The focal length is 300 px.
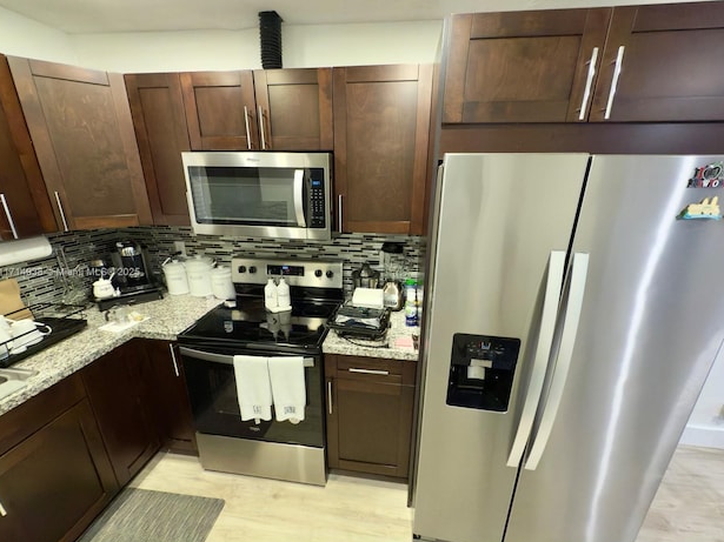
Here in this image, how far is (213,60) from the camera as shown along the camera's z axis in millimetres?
1821

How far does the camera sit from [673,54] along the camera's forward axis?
1.03 m

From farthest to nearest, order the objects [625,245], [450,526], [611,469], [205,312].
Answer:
[205,312] > [450,526] > [611,469] > [625,245]

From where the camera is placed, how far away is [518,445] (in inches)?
45.0

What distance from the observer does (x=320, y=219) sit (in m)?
1.54

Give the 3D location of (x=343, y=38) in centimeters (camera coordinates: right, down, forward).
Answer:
(-10, -130, 169)

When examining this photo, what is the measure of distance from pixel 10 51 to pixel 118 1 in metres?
0.66

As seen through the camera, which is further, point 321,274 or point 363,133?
point 321,274

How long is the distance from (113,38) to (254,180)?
4.55 ft

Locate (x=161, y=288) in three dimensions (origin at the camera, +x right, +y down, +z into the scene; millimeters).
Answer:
(-1361, 121, 2072)

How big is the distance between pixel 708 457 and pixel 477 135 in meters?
2.59

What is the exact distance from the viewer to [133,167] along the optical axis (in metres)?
1.68

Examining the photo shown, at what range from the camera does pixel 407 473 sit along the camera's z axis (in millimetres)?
1669

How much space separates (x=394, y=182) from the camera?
154 cm

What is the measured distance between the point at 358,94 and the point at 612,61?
0.98 metres

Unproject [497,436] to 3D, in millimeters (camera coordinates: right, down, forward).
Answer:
(543, 666, 1196)

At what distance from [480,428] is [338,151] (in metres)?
1.41

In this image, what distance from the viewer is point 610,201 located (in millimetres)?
908

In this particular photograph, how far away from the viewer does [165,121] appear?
63.5 inches

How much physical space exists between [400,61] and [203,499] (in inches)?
105

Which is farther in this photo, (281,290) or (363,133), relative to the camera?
(281,290)

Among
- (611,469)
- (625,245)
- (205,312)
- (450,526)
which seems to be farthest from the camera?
(205,312)

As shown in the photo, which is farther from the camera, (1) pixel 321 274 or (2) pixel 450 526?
(1) pixel 321 274
